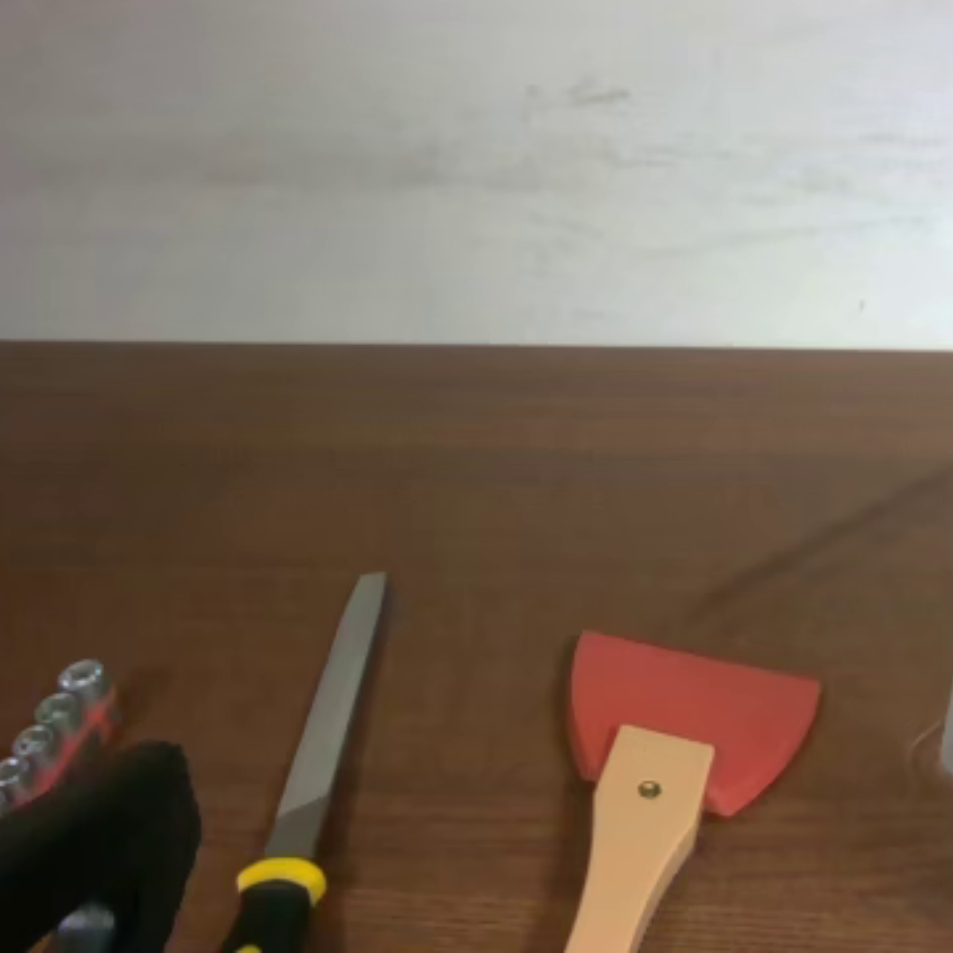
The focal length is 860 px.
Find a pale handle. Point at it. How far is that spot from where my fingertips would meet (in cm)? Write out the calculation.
Where the fingertips would meet: at (598, 782), depth ≈ 9.5 cm
Pale handle: at (647, 803), depth ≈ 27.6 cm
Ahead = object depth - fingertip depth = 27.6 - 9.5 = 18.1 cm
Right of the fingertips ≈ 1.4 cm
Down from the fingertips ≈ 7.1 cm
Distance = √(ahead² + right² + down²) = √(18.1² + 1.4² + 7.1²) = 19.5 cm
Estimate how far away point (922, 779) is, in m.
0.303
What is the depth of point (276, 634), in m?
0.369
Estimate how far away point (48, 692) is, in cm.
34.0
